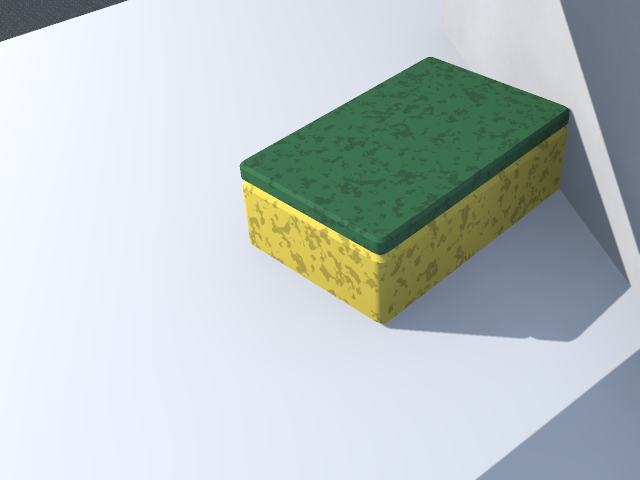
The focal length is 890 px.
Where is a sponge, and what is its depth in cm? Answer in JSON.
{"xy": [403, 183], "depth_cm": 25.8}
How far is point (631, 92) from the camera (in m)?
0.25
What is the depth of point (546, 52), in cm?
29.8
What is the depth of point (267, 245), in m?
0.28
